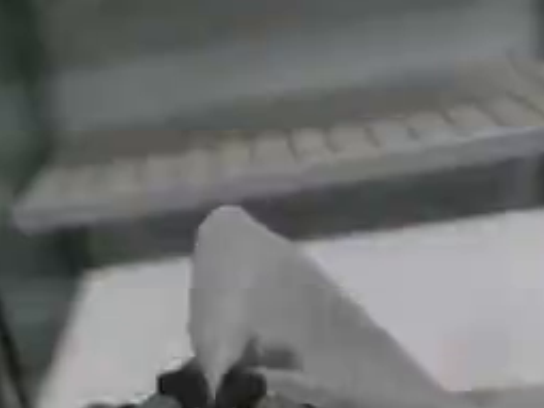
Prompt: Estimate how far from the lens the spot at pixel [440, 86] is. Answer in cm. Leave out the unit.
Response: 127.7

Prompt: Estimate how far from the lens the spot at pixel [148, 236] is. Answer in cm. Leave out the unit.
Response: 138.6

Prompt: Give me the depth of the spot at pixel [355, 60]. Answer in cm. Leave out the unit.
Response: 133.9

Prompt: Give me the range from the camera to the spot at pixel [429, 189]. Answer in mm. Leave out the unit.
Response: 1403

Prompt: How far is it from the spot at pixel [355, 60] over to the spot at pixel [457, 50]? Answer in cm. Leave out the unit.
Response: 18.4

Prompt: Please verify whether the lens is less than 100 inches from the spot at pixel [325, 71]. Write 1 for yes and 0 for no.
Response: 1

